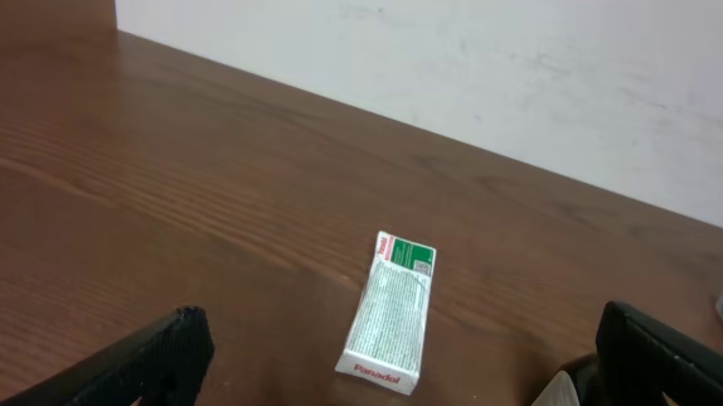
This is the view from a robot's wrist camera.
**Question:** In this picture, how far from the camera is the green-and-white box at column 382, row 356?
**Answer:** 25.0 cm.

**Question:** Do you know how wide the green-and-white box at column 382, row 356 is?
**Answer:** 4.5 cm.

